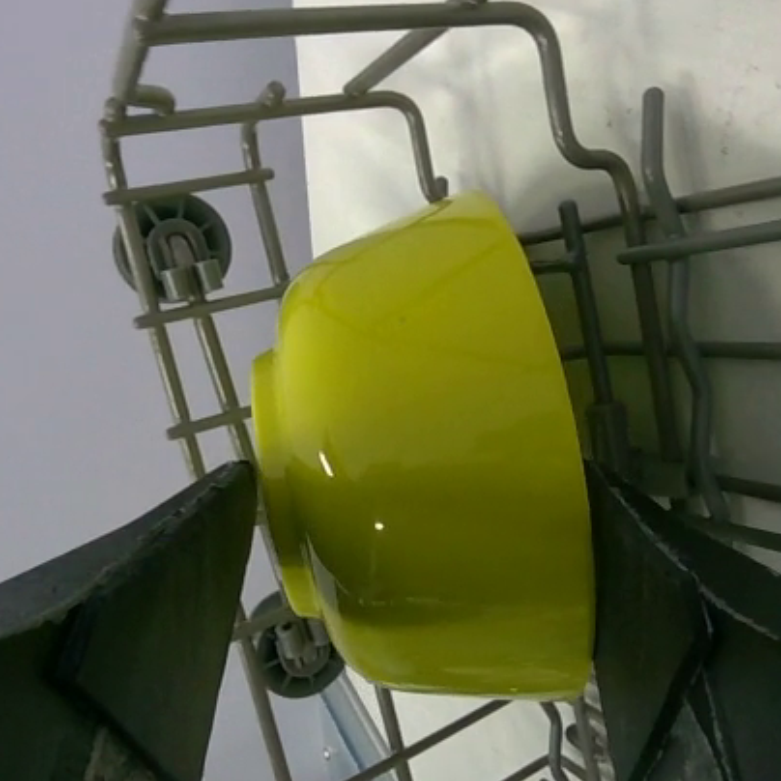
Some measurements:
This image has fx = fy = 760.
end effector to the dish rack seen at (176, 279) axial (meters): 0.08
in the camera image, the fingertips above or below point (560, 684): above
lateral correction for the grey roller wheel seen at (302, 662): left
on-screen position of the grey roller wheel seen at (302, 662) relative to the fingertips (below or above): below
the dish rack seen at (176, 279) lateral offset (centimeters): 6 to the left
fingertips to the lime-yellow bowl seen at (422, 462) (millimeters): 32
